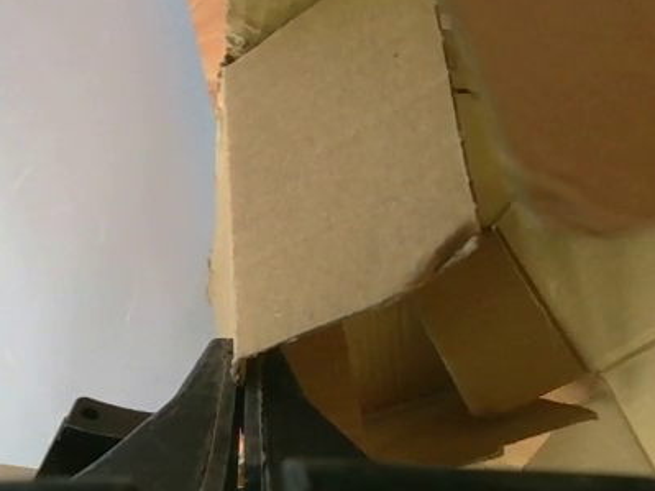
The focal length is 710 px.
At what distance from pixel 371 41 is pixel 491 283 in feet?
0.41

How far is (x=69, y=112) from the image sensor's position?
0.61 meters

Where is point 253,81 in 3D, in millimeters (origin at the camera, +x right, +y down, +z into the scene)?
(-13, -28, 122)

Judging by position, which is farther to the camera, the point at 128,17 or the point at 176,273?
the point at 176,273

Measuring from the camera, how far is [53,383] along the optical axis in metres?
0.64

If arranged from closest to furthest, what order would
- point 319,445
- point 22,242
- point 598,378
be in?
point 319,445 → point 598,378 → point 22,242

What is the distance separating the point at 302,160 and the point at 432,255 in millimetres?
28

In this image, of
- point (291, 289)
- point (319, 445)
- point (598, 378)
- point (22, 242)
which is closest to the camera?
point (319, 445)

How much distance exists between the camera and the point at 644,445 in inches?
8.00

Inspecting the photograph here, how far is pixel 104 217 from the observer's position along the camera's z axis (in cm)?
63.7

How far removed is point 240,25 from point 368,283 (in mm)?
50

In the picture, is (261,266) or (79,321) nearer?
(261,266)

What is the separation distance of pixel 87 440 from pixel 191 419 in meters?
0.19

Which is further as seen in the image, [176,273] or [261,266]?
[176,273]

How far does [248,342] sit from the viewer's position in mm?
111

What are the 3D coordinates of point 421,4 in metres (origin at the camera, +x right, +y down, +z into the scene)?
(0.014, -0.036, 0.109)

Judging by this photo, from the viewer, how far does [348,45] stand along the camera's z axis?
4.53 inches

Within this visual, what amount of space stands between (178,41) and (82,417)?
444 millimetres

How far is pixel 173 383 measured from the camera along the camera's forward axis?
686 mm

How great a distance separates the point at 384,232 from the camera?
10.5cm

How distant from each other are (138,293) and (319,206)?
0.58 metres

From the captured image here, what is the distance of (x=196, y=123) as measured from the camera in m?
0.65

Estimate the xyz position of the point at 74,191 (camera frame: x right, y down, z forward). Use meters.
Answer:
(-0.232, -0.050, 0.624)
